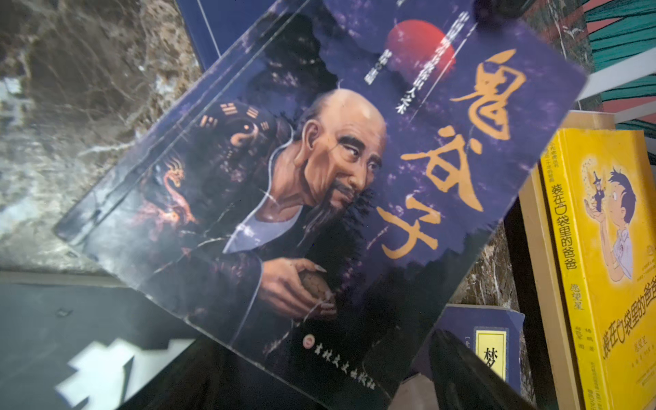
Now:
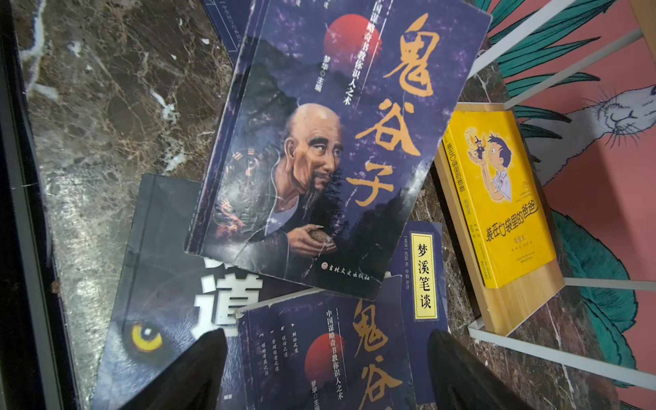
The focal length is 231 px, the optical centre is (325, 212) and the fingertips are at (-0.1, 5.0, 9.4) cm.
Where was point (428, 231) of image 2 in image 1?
[501, 325]
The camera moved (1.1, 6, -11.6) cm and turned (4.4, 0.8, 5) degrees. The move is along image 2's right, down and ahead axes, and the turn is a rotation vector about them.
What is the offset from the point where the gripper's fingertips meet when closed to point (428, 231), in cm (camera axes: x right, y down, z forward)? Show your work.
In image 1: (501, 325)
Lens distortion: small
With the camera's turn undone = (501, 325) rotated by (-4.4, -0.8, -5) degrees = (513, 330)
Parallax in y = 330 - 231 = 99 px
Pixels from centre = 330 - 212 = 118 px
Depth = (focal length * move down - pixels from centre * move ahead) / parallax = (231 * 6 - 118 * (-11.6)) / 99 = (1386 - (-1368.8)) / 99 = 2754.8 / 99 = 27.8 cm
Right of the camera: about 12.5 cm
Down from the camera: about 2.1 cm
From the fingertips = (right, down, depth) - fingertips = (12.5, 2.1, 27.8) - (-0.1, 5.0, 9.4) = (12.6, -2.9, 18.4) cm
Would the fingertips close on that exact spot? no
